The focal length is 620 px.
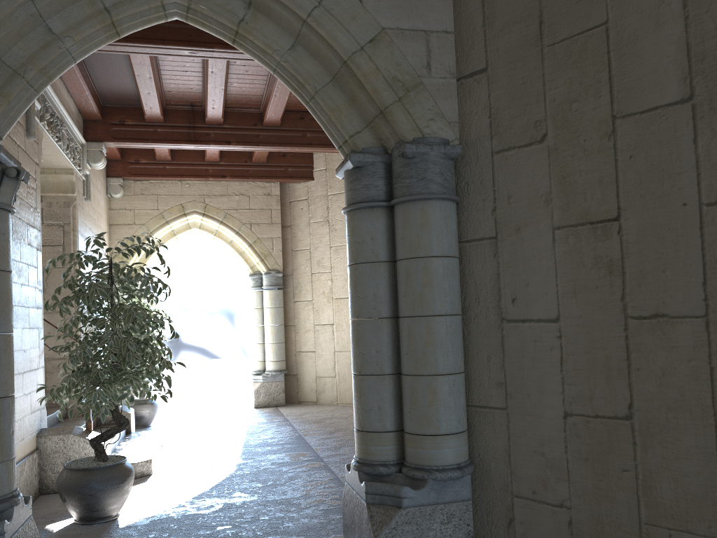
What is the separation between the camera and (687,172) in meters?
1.94

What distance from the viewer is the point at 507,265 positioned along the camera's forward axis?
244cm

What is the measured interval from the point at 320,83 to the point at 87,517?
2584mm

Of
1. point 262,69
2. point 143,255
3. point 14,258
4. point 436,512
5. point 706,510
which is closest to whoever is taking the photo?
point 706,510

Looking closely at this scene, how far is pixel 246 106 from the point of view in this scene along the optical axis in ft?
21.2

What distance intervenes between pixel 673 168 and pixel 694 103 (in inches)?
8.0

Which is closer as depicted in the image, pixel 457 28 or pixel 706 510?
pixel 706 510

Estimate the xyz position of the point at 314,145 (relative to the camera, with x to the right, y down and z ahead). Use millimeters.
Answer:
(-471, -1640, 6672)

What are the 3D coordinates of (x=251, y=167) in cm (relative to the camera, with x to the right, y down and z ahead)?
(-137, -168, 798)

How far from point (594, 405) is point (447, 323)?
613mm

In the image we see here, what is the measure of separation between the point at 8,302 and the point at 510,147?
6.53 feet

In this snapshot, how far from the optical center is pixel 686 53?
1.95m

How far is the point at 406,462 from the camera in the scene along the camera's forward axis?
2.49 m

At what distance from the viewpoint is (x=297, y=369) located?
8.27m

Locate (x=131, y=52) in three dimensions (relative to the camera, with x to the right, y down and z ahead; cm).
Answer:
(-154, -167, 421)

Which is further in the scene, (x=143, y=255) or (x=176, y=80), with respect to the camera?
(x=143, y=255)

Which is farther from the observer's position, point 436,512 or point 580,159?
point 436,512

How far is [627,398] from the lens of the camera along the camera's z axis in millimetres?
2088

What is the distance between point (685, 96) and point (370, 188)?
1173 millimetres

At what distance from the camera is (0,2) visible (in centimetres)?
213

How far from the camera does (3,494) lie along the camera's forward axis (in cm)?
223

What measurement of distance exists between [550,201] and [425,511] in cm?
126

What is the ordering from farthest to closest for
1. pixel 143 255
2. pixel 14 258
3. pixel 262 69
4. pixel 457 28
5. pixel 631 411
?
pixel 143 255
pixel 262 69
pixel 14 258
pixel 457 28
pixel 631 411
